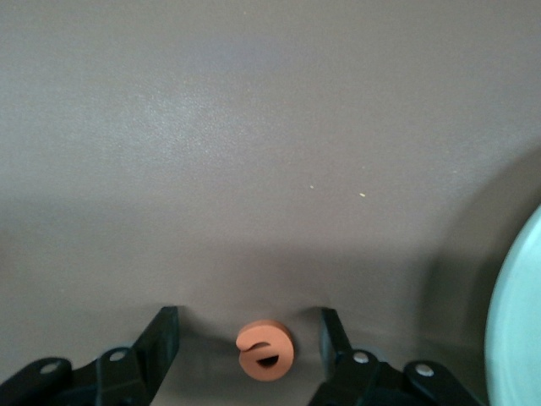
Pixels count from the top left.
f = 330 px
Operator: How far do I need to slide sideways to line up with the pale mint-green plate located at 513,325? No need to be exact.
Robot: Right: 4 inches.
